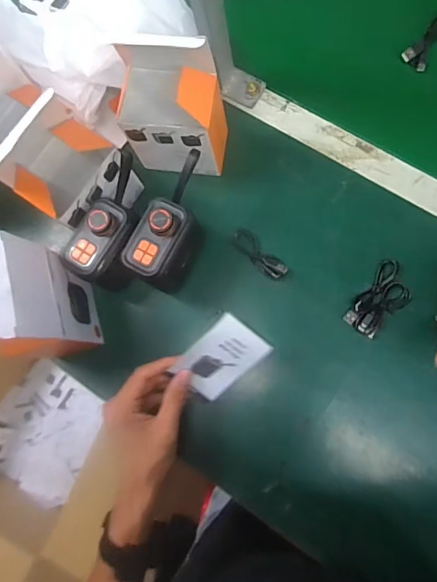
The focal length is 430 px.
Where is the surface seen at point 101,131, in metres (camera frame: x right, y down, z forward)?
(-0.151, -0.206, 0.560)

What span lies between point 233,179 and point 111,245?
0.181 metres

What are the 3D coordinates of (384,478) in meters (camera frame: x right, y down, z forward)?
(0.177, 0.199, 0.462)

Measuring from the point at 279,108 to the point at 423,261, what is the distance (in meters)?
0.255

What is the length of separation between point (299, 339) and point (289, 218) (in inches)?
5.66

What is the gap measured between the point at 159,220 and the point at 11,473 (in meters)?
1.067

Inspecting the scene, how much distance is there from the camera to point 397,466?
1.517ft

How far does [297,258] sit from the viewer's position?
0.510 metres

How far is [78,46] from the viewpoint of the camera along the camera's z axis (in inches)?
17.49

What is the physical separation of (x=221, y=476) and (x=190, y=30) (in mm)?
494

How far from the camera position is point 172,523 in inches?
18.71

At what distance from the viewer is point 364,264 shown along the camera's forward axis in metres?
0.499

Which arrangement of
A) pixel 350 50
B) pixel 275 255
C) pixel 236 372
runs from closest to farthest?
1. pixel 236 372
2. pixel 275 255
3. pixel 350 50

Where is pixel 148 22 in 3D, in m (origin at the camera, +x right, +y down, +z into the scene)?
(-0.070, -0.271, 0.439)

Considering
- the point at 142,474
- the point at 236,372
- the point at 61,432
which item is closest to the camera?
the point at 142,474

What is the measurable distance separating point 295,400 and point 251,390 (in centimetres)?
5.2

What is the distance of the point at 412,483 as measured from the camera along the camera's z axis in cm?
45.8

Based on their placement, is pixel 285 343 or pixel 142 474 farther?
pixel 285 343

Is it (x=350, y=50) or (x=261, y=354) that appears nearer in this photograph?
(x=261, y=354)

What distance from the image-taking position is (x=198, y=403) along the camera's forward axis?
493 mm

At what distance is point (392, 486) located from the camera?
460mm

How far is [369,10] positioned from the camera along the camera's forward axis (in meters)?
0.760

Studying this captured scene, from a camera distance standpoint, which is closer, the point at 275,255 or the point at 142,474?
the point at 142,474
